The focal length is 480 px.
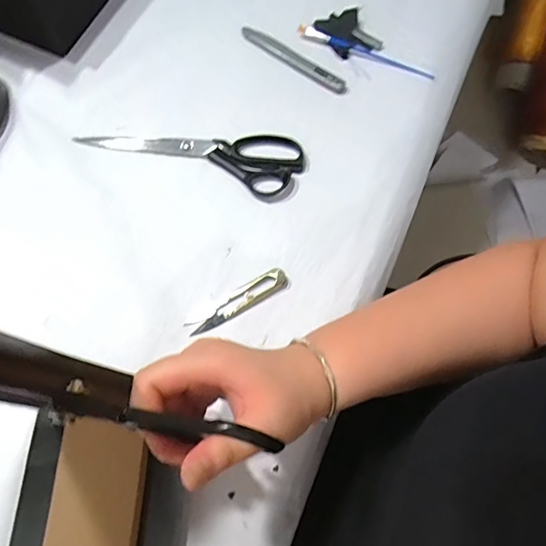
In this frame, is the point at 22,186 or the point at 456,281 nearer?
the point at 456,281

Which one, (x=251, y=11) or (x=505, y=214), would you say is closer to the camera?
(x=251, y=11)

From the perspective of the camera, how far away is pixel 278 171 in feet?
1.615

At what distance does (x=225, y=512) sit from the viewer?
15.21 inches

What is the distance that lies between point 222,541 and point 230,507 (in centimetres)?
2.5

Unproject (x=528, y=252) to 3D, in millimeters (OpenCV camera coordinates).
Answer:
(209, -16, 389)

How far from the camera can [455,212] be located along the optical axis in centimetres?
130.2

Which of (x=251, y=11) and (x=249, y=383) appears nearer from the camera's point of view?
(x=249, y=383)

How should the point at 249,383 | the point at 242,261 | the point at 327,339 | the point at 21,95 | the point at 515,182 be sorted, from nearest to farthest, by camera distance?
the point at 249,383 < the point at 327,339 < the point at 242,261 < the point at 21,95 < the point at 515,182

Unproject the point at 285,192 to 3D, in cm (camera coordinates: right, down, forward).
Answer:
(1.3, -8.2, 49.0)

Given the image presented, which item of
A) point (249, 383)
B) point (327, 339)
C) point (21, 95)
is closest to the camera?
point (249, 383)

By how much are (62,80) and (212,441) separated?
46.7 cm

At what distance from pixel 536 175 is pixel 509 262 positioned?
3.596 ft

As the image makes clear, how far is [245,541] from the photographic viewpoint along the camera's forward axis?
0.379 m

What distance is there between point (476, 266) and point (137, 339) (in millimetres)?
306

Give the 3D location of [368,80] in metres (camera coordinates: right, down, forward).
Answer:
(0.109, -0.219, 0.542)

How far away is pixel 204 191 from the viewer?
485mm

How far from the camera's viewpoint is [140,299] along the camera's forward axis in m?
0.449

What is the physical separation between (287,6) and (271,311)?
389 millimetres

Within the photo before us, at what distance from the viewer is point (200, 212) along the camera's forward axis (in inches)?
18.82

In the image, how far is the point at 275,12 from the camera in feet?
1.907

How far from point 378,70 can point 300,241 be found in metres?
0.226

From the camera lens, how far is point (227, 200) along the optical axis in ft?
1.577
